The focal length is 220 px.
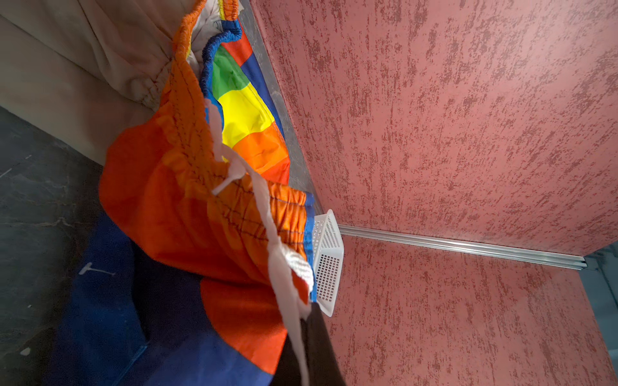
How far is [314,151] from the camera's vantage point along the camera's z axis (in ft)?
2.431

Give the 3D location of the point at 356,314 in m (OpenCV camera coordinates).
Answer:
(0.204, 0.467, 0.880)

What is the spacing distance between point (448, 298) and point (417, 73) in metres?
0.781

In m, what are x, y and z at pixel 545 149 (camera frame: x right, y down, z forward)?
(0.551, -0.092, 0.499)

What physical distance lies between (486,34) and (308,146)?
0.481 m

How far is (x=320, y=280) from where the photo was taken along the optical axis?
905 mm

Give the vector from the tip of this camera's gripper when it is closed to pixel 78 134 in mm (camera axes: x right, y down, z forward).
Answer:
(-227, -104, 122)

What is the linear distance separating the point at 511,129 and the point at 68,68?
2.447ft

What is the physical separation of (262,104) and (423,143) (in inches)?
17.99

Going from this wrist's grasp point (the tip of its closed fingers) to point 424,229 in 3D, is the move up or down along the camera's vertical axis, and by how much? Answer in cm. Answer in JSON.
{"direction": "down", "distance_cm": 9.9}

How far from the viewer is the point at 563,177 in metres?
0.540

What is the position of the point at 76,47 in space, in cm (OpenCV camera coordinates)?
(-22.2, -13.0, 20.9)

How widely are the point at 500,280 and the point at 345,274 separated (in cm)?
58.3

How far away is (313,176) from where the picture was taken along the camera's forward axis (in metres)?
0.853

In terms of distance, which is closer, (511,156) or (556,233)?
(511,156)

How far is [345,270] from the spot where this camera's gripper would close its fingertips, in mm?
957

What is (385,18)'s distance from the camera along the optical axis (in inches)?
16.15

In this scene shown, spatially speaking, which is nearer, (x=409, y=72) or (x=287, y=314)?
(x=287, y=314)

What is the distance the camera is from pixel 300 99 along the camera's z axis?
1.977 feet

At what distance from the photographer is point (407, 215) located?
2.850 feet

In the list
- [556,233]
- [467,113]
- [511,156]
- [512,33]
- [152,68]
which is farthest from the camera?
[556,233]

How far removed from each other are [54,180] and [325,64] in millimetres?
494

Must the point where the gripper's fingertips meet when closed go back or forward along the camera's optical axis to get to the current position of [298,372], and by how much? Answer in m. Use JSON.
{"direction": "back", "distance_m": 0.034}

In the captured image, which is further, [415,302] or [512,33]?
[415,302]

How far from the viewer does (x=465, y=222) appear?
793mm

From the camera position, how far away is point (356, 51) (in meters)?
0.468

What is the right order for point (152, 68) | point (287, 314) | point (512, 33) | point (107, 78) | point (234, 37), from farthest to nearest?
point (512, 33) → point (234, 37) → point (152, 68) → point (107, 78) → point (287, 314)
